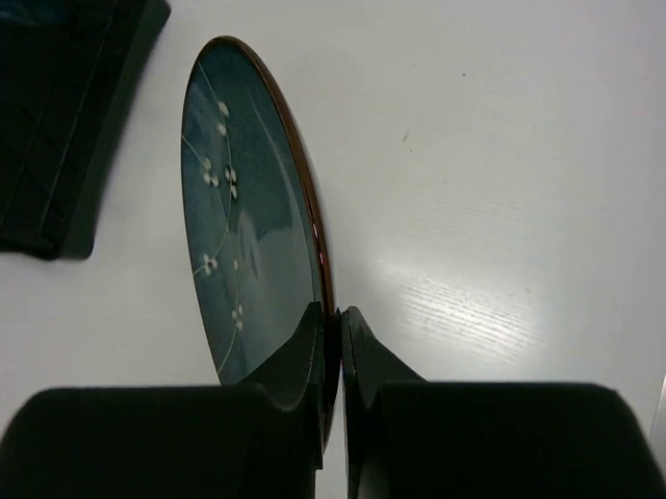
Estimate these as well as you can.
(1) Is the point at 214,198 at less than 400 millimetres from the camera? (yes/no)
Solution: Yes.
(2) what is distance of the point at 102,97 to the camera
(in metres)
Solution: Approx. 0.388 metres.
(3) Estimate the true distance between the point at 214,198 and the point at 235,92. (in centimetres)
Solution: Approx. 7.6 centimetres.
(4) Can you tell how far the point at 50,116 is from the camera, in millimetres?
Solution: Approx. 394 millimetres.
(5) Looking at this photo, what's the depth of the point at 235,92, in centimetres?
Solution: Approx. 18.9 centimetres.
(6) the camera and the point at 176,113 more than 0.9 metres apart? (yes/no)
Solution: No.
